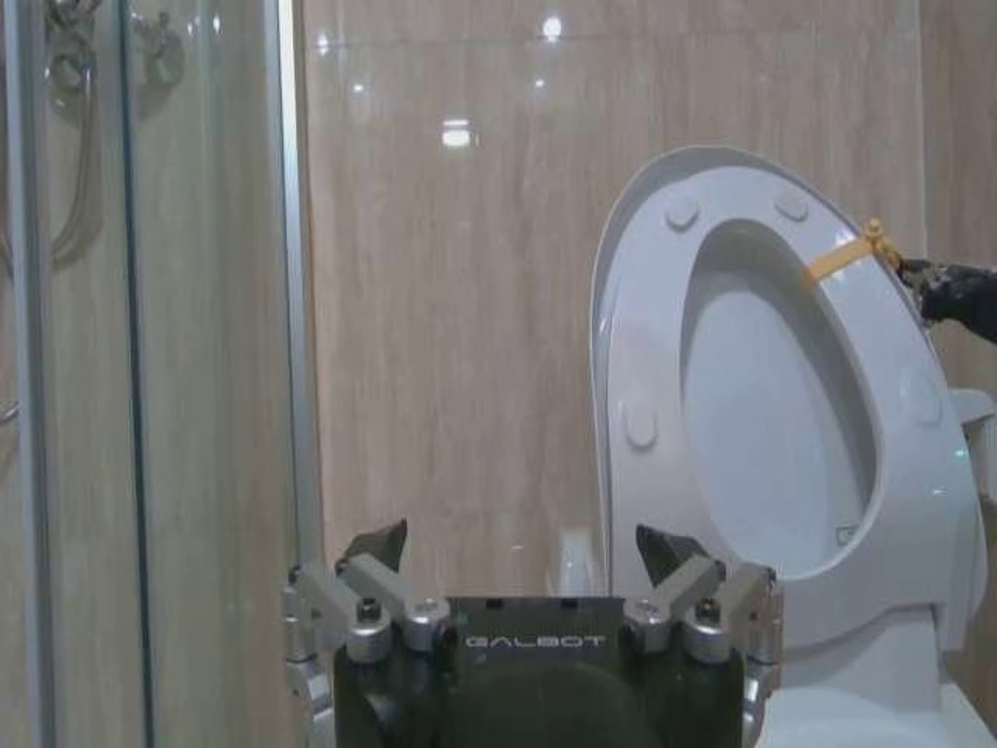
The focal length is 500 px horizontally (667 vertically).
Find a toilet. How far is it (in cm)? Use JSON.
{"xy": [776, 421], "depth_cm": 56.9}
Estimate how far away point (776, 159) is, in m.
0.858
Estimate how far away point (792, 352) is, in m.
0.579
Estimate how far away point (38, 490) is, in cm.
32.3
